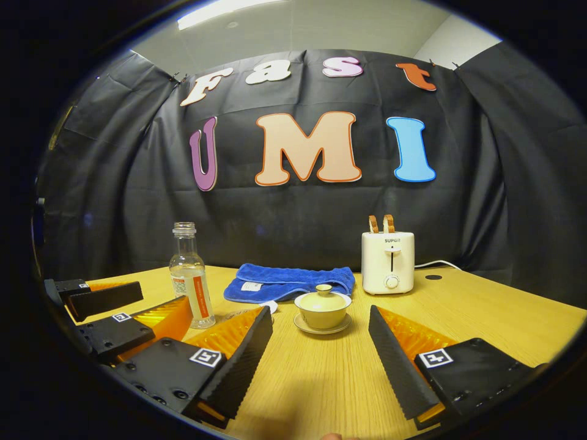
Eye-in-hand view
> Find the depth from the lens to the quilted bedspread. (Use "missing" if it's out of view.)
missing
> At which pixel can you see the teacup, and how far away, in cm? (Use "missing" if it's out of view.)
(323,311), 25.0 cm
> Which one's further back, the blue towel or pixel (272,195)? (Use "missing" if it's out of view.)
pixel (272,195)
